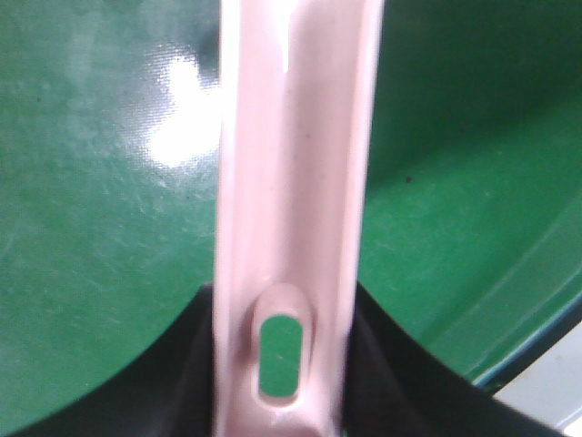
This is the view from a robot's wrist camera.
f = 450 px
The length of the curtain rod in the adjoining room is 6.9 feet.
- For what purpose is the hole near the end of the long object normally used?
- Hanging the object up
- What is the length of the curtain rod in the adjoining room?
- The curtain rod is 6.9 feet long.
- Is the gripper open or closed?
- The gripper is closed around the pale pink object.
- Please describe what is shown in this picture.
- A long, pale pink object with an oval hole near its end extends between dark, blurred gripper fingers above a glossy green surface.
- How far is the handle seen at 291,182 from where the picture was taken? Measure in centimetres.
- 11.9 centimetres
